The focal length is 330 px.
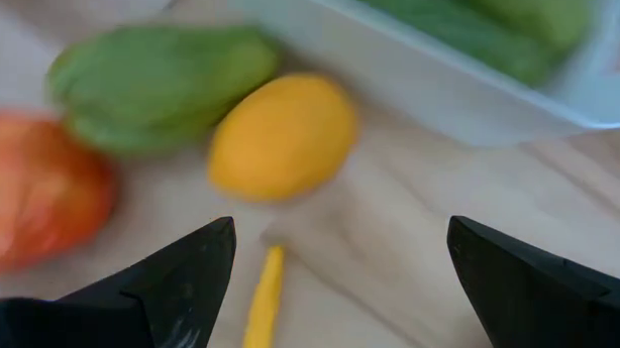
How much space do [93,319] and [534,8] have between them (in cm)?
20.3

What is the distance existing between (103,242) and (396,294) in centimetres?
17.2

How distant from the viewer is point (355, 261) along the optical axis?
0.615ft

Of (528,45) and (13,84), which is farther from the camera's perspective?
(13,84)

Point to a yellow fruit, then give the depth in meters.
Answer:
(283, 135), 0.145 meters

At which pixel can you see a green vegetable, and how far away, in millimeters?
(162, 78), 138 millimeters

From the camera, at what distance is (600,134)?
19.5 centimetres

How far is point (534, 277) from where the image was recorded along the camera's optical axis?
2.71 inches

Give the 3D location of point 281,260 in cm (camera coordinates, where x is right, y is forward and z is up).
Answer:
(-1.6, 18.0, -4.8)

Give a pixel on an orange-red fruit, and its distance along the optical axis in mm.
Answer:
(35, 190), 137 mm

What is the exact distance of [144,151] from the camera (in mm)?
150

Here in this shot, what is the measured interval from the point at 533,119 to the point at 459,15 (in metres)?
0.07

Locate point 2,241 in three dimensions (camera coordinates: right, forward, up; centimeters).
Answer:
(-12.7, 13.4, -2.8)

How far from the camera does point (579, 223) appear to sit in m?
0.19

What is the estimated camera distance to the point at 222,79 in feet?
0.49

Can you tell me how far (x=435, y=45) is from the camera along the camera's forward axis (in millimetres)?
154

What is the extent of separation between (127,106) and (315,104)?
7.9 cm

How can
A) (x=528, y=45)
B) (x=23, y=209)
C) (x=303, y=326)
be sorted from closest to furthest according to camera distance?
(x=23, y=209) → (x=528, y=45) → (x=303, y=326)

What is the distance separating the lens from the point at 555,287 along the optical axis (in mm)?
64

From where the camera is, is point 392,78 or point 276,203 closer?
point 392,78
